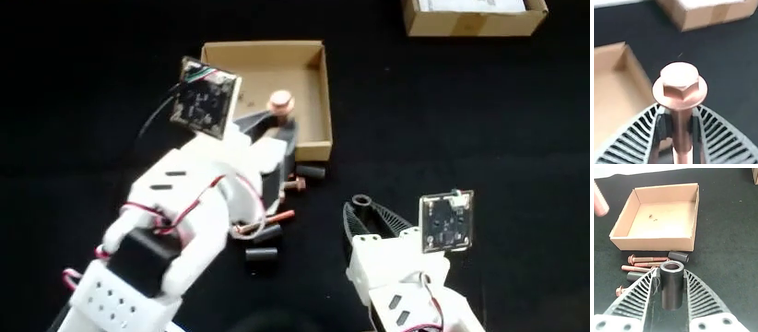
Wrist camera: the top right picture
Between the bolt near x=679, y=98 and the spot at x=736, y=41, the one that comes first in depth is the bolt near x=679, y=98.
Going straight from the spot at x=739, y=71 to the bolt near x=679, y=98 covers 36.0 cm.
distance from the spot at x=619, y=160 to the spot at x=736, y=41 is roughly 44.6 cm
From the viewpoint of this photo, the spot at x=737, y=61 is 46.4 cm away.
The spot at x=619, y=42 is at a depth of 43.5 cm.
